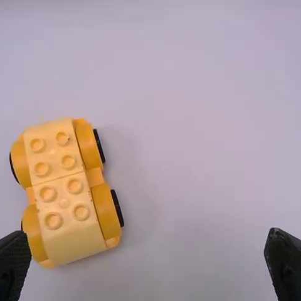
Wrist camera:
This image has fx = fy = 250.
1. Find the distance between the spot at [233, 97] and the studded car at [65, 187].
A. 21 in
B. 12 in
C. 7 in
C.
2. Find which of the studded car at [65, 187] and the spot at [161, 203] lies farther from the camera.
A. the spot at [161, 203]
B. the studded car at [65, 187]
A.
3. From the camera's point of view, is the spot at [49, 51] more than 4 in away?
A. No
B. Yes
B.
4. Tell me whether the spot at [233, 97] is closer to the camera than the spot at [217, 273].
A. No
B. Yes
A.
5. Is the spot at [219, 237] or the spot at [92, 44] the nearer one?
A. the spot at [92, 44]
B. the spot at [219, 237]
B.
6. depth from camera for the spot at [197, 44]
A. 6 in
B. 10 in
B.
